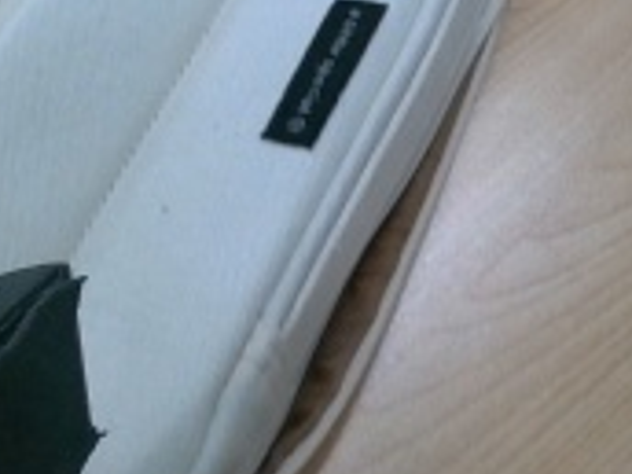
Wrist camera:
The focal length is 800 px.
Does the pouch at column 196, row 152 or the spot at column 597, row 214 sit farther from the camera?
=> The spot at column 597, row 214, I'd say.
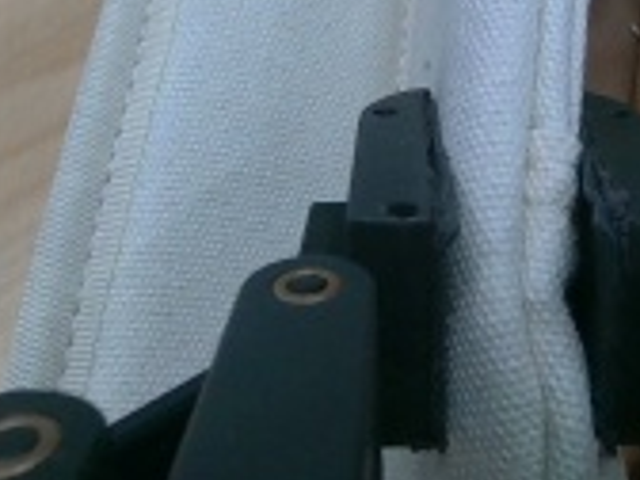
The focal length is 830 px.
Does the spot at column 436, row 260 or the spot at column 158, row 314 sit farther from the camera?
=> The spot at column 158, row 314, I'd say.
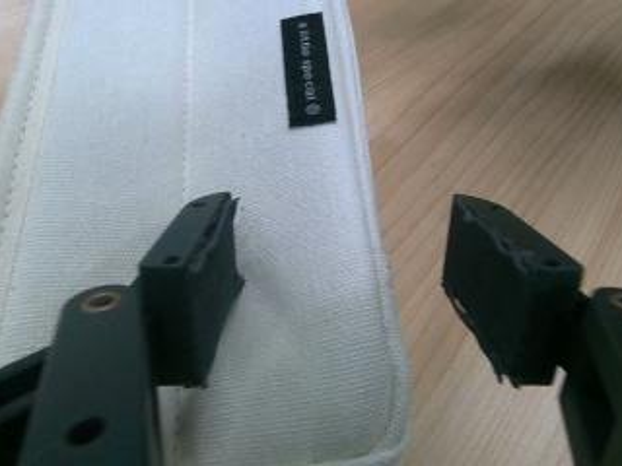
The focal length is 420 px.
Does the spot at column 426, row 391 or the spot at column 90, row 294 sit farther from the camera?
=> The spot at column 426, row 391, I'd say.
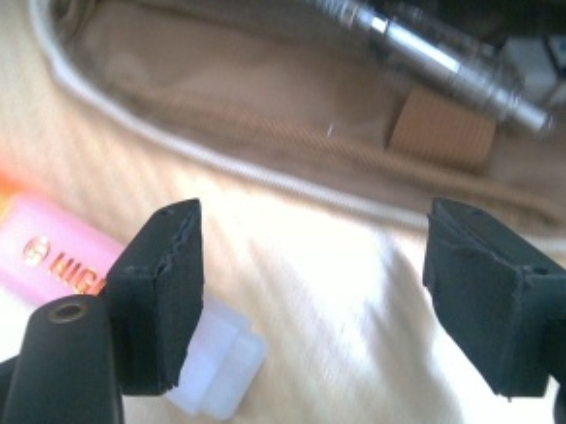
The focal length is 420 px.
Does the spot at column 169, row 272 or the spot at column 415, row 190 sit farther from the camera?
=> The spot at column 415, row 190, I'd say.
